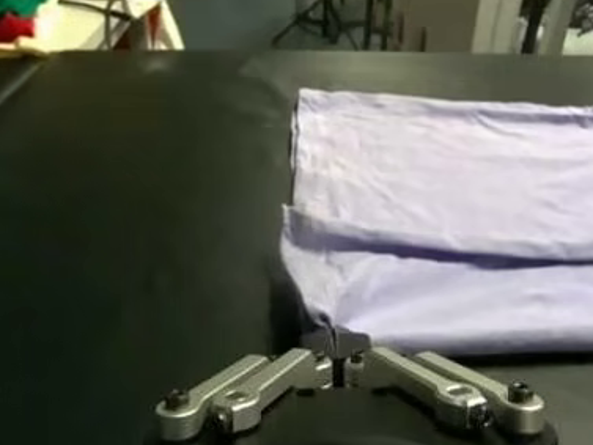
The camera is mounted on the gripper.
When you look at this photo, can you tell me which of the two, the surface at 54,244 or the surface at 24,356, is positioned farther away from the camera that took it?

surface at 54,244

Distance of the surface at 463,85 from the lens? Report lengths in millimeters.

525

How far back from the lens is the surface at 378,213? Report lengths in millimeters.

333

The surface at 335,47 — depth? Report lengths in millimeters.

3279

From where the camera sits, does the surface at 41,38 lie nearer than the surface at 574,384?

No

How far off is the surface at 24,356 from the surface at 463,85? Report lengths in millimeters.

459

Distance, the surface at 54,244 to the surface at 574,384? Report lengths in millimeters.

285

